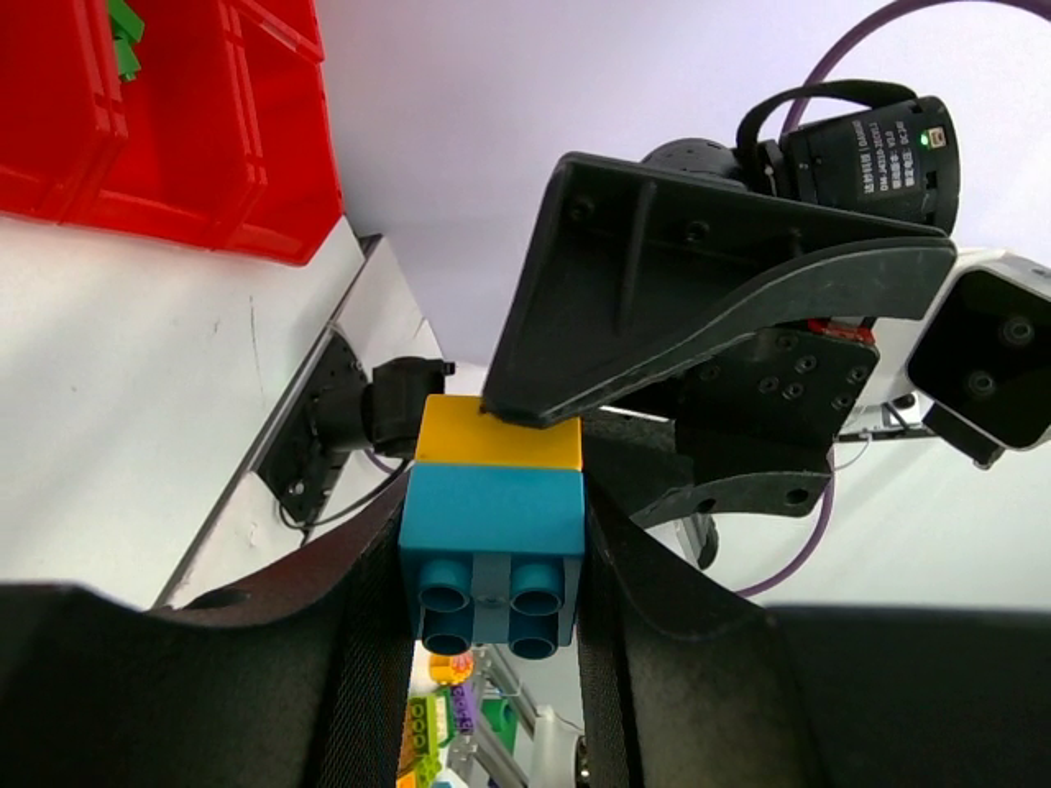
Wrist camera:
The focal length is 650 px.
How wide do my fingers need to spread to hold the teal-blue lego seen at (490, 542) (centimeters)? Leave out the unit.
2.9

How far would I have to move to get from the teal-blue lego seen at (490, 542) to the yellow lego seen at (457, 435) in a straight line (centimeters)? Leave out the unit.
2.5

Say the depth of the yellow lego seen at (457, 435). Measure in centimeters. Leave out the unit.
12.2

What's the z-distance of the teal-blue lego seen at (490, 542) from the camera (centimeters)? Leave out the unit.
10.5

